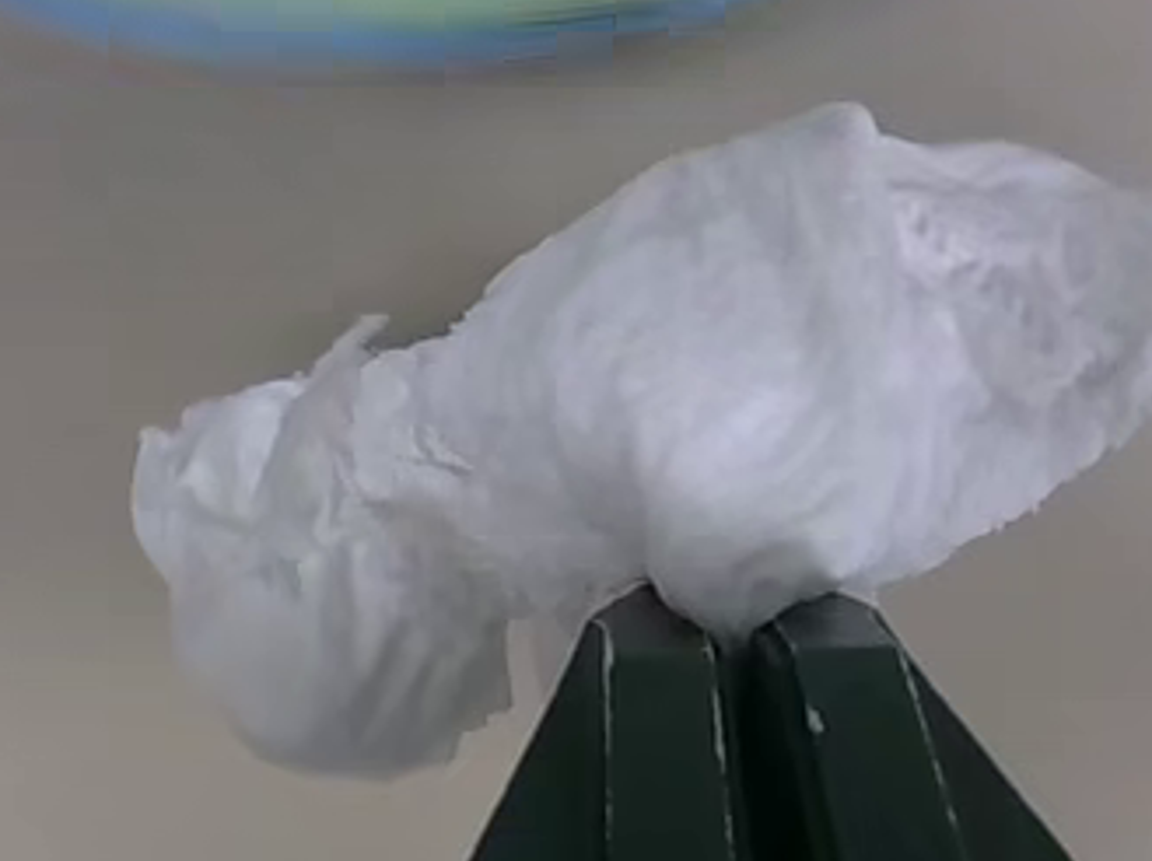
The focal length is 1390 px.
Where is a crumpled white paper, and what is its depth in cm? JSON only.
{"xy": [716, 393], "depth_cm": 8.8}
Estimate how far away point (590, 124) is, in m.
0.141
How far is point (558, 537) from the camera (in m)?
0.095
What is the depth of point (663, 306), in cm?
9.1
